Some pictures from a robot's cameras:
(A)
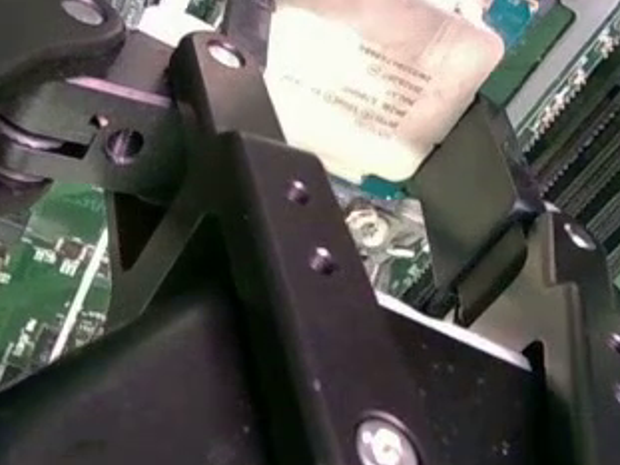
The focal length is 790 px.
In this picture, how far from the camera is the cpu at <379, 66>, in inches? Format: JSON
{"estimate_in": 5.7}
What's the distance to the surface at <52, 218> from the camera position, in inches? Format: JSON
{"estimate_in": 7.3}
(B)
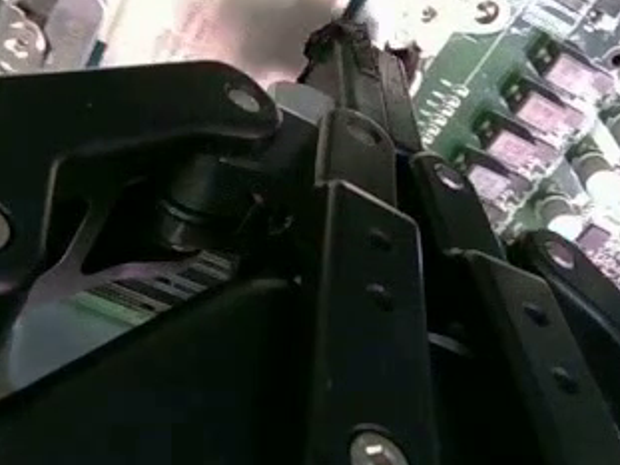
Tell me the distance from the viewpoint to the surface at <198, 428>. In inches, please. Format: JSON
{"estimate_in": 2.8}
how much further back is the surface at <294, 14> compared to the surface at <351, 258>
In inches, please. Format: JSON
{"estimate_in": 2.5}
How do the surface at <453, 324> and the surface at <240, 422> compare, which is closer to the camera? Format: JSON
{"estimate": "surface at <240, 422>"}
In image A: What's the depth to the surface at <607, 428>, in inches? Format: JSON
{"estimate_in": 3.4}
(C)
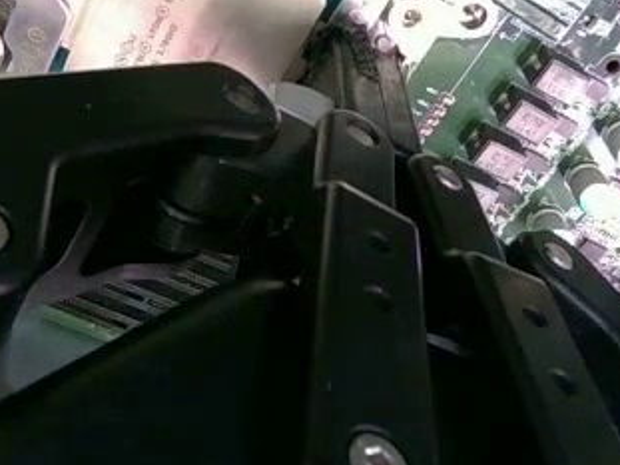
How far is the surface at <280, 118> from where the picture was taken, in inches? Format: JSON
{"estimate_in": 4.5}
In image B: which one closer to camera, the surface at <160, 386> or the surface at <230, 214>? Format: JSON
{"estimate": "surface at <160, 386>"}
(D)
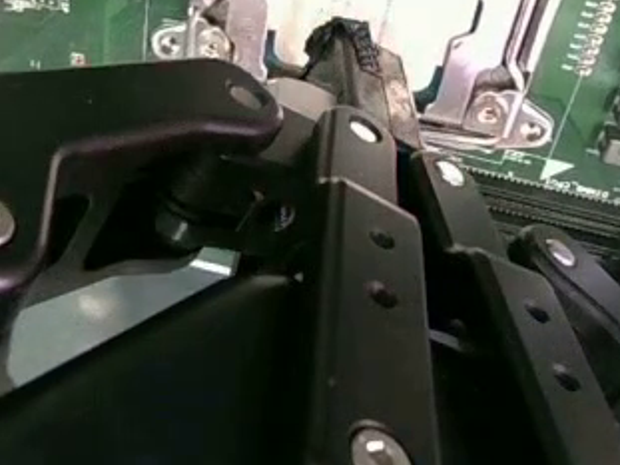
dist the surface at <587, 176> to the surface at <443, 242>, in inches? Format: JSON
{"estimate_in": 4.2}
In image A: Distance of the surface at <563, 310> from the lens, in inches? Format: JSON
{"estimate_in": 4.1}
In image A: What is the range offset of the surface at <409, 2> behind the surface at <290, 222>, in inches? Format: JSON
{"estimate_in": 2.1}
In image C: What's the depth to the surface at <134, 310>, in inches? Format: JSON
{"estimate_in": 7.8}
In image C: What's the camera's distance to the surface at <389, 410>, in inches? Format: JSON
{"estimate_in": 2.9}
